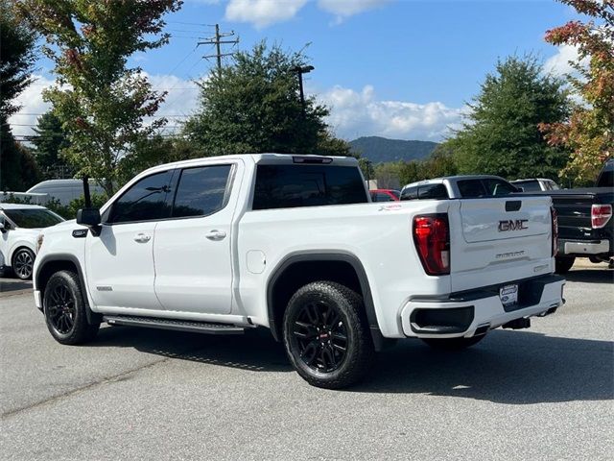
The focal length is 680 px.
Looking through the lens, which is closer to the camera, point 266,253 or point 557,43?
point 266,253

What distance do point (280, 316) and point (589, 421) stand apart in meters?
2.56

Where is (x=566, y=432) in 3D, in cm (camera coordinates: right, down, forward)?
(167, 130, 436)

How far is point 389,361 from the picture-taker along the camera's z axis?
642 centimetres

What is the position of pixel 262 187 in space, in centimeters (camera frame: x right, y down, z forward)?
(-41, -39, 625)

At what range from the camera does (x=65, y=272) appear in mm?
7660

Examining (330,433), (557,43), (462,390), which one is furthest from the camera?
(557,43)

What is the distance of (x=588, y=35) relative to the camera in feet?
43.3

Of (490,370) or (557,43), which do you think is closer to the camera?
(490,370)

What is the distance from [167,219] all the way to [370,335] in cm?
249

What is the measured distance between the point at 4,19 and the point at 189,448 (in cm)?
1762

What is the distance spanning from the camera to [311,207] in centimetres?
559

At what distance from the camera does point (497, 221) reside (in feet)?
17.2

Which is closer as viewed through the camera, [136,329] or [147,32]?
[136,329]

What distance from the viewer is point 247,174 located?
6.19 m

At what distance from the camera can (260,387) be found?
5.68 m

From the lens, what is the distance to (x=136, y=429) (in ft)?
15.7

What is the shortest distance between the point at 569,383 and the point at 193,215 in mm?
3602

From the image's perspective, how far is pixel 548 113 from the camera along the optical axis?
27.0 meters

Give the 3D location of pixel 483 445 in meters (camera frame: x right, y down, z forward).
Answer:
(1.09, 1.33, 4.19)

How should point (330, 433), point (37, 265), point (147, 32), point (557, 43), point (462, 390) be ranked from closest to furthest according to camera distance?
point (330, 433) → point (462, 390) → point (37, 265) → point (557, 43) → point (147, 32)

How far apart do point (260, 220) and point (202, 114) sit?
22.3 m

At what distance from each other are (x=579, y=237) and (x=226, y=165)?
6772mm
